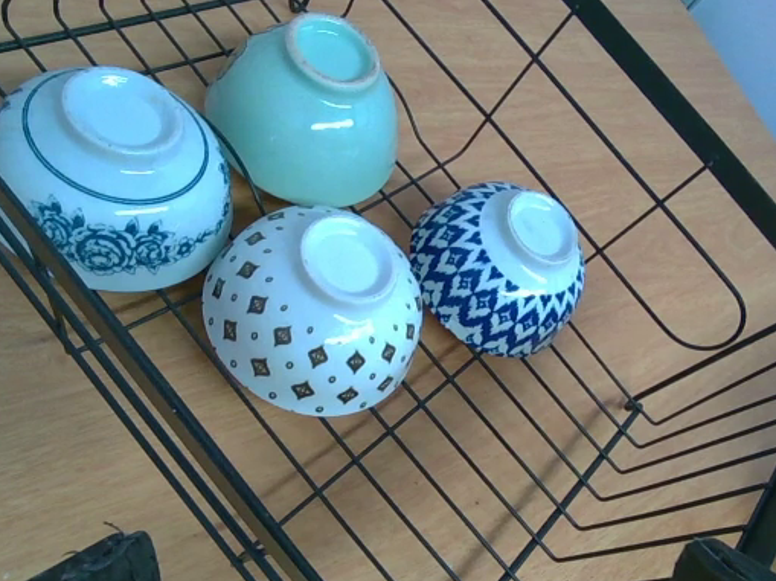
Determine whether the mint green bowl at (302, 104) is narrower than 44 mm. Reply YES or NO.
NO

